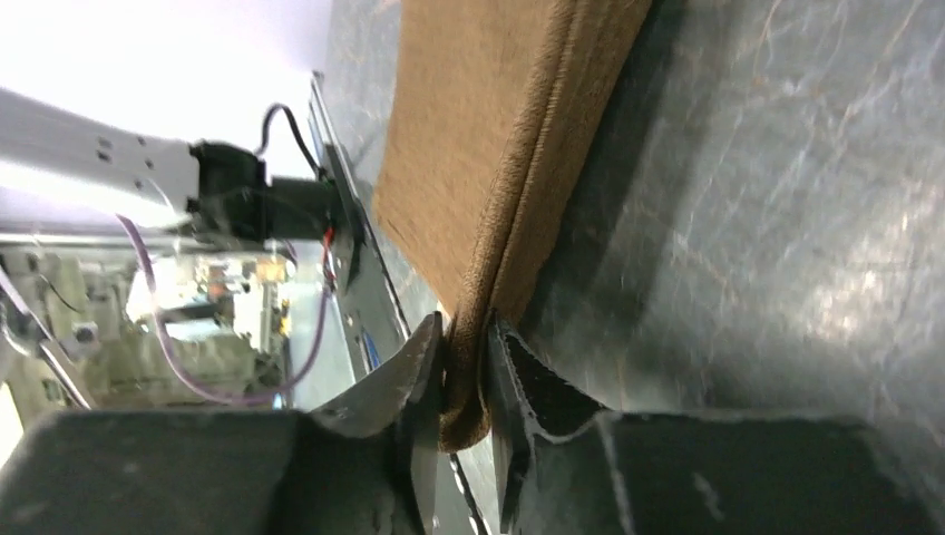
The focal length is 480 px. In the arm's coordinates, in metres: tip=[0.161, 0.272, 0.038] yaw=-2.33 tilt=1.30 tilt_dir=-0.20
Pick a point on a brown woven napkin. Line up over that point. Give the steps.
Brown woven napkin: pixel (509, 66)
Where the gripper would land: (556, 321)
Offset right in the picture ≈ -0.020 m
Offset up in the picture ≈ 0.100 m
Picture right, in the arm's axes = (cos(yaw), sin(yaw)) = (cos(-2.33), sin(-2.33)) = (-0.688, -0.725)
Picture up, in the arm's axes = (-sin(yaw), cos(yaw)) = (0.725, -0.688)
Move = offset right · picture right + offset up · picture up = -0.020 · (-0.688, -0.725) + 0.100 · (0.725, -0.688) = (0.086, -0.054) m
New position = tip + move = (0.161, 0.272) + (0.086, -0.054) = (0.247, 0.218) m
Distance to move = √(0.086² + (-0.054)²) = 0.102 m
Already lined up (within 0.02 m)? 0.102 ≥ 0.02, so no
